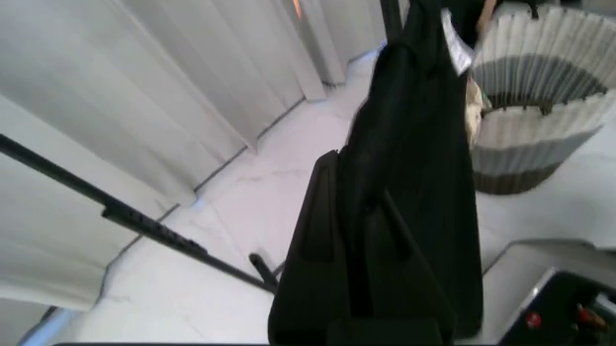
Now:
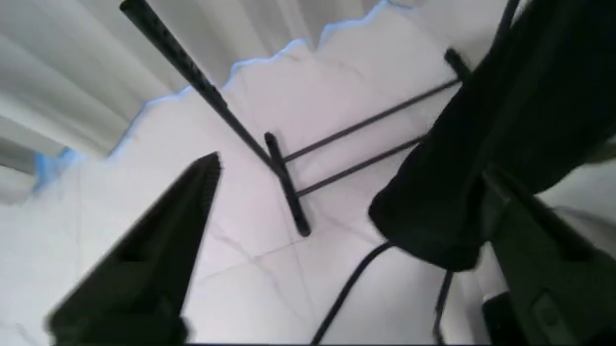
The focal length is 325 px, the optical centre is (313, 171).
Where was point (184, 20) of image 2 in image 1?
[151, 178]
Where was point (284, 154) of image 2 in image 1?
[272, 269]
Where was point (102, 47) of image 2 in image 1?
[81, 225]
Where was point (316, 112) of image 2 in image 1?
[289, 219]
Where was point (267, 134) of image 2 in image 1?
[251, 256]
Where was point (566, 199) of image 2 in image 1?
[526, 228]
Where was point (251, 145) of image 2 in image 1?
[240, 276]
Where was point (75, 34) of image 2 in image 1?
[55, 221]
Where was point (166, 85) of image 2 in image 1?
[147, 237]
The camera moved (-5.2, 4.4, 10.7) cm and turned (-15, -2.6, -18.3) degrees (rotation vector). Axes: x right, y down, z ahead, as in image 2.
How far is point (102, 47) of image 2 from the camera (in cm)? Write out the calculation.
Same point in image 1: (81, 225)
Lens distortion: small
With the camera's turn undone = (81, 225) rotated by (15, 2.6, 18.3) degrees = (106, 68)
Disparity in y = 68 - 47 = 21 px
Pixels from centre = 68 - 171 = -103 px
Depth = (focal length * move down - pixels from centre * move ahead) / disparity = (325 * 4.4 - (-103) * 10.7) / 21 = (1430 - (-1102.1)) / 21 = 2532.1 / 21 = 120.6 cm
